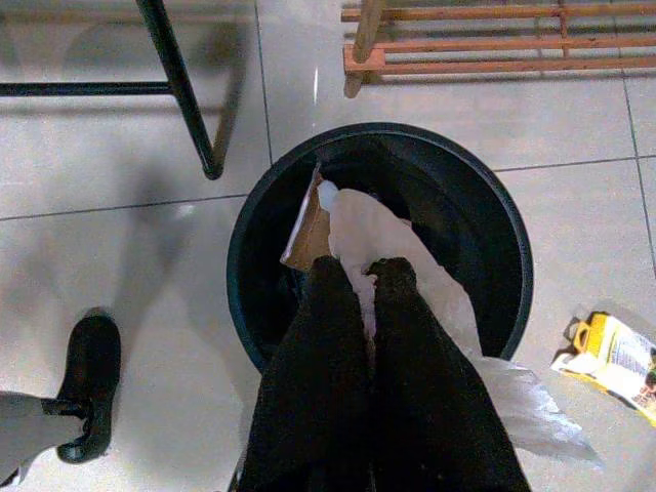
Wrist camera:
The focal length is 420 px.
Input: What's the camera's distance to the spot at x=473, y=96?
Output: 60.3 cm
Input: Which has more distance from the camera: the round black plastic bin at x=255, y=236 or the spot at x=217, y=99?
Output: the spot at x=217, y=99
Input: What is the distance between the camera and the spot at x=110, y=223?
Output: 56.9 cm
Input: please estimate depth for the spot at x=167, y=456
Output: 55.0 cm
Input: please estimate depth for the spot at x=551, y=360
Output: 58.8 cm
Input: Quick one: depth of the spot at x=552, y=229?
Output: 60.8 cm
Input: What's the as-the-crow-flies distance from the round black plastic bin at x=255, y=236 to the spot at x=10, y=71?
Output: 48.8 cm
